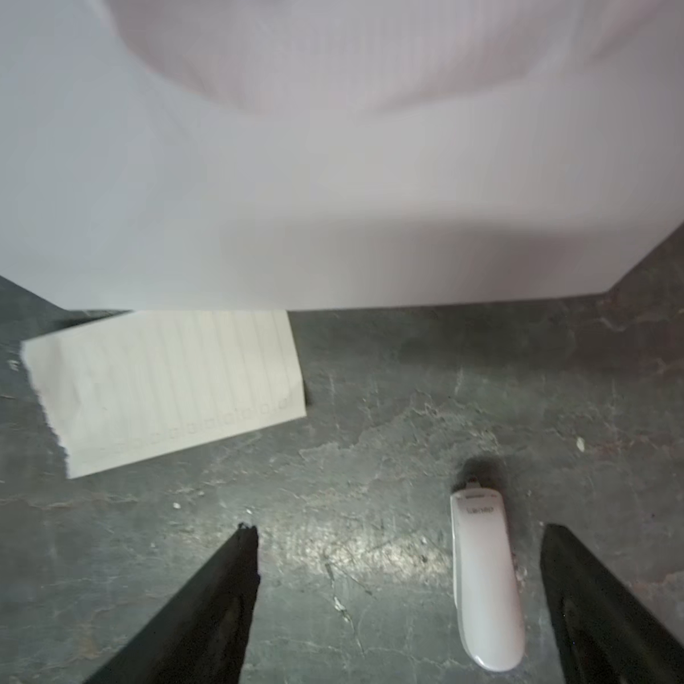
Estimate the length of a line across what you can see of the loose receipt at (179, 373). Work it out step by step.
Real size ≈ 13.4 cm
Endpoints: (43, 410), (295, 343)
Size in pixels = √((295 − 43)² + (410 − 343)²) = 261 px
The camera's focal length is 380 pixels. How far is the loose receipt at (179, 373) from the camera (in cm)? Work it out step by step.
Distance from the camera = focal length × real size ÷ size in pixels = 380 × 13.4 ÷ 261 = 19.5 cm
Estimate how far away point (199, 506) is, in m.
0.198
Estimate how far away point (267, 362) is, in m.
0.195
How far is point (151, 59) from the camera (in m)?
0.064
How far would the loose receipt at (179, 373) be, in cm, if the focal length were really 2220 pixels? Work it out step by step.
Distance from the camera = focal length × real size ÷ size in pixels = 2220 × 13.4 ÷ 261 = 114.0 cm
